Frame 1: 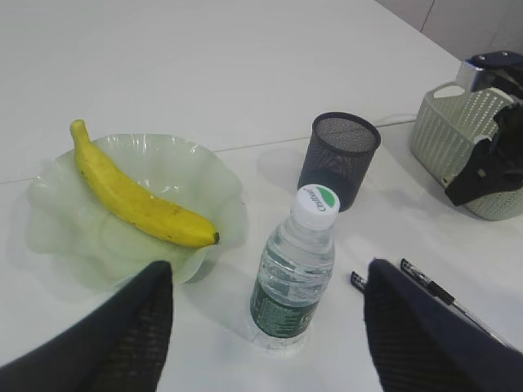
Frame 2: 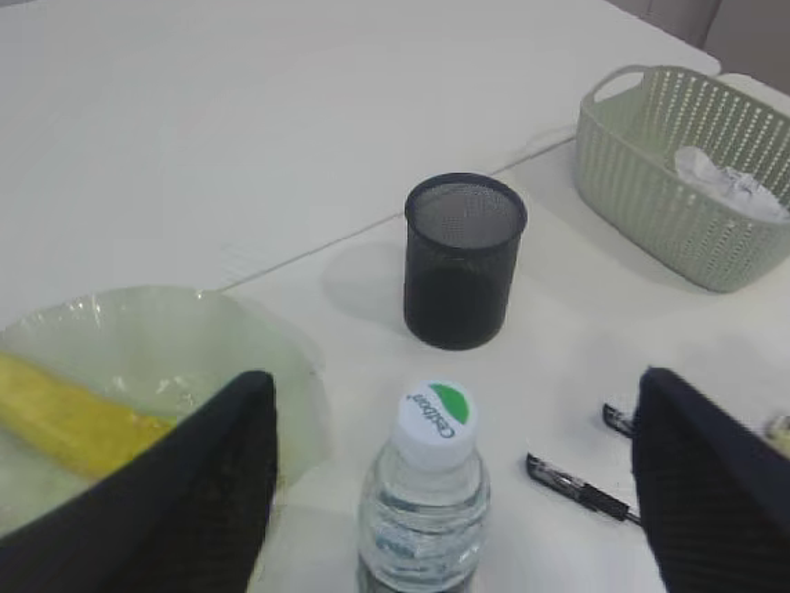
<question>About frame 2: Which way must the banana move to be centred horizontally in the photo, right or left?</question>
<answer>right</answer>
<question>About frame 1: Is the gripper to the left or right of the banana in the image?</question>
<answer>right</answer>
